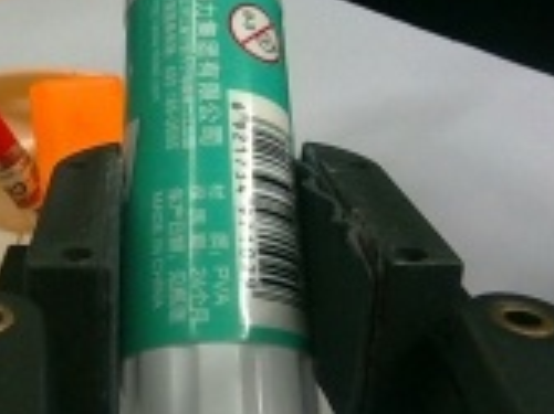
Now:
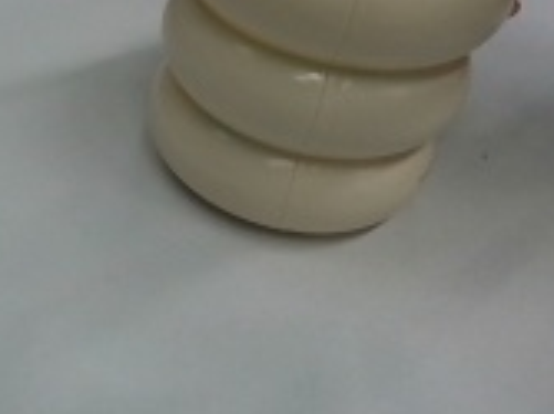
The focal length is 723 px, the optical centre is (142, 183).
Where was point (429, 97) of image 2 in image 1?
hidden
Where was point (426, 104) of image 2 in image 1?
hidden
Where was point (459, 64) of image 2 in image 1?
hidden
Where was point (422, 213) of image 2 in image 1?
out of view
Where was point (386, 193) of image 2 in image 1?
out of view
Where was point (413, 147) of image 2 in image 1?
out of view
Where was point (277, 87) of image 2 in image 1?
out of view
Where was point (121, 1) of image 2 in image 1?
out of view
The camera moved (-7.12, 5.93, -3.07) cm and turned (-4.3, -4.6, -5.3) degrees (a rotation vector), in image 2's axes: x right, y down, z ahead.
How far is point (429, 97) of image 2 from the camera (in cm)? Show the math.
Match in image 1: hidden, so can't triangulate
Estimated depth ≈ 21.1 cm
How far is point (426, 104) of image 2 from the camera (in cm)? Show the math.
Match in image 1: hidden, so can't triangulate
Estimated depth ≈ 21.2 cm
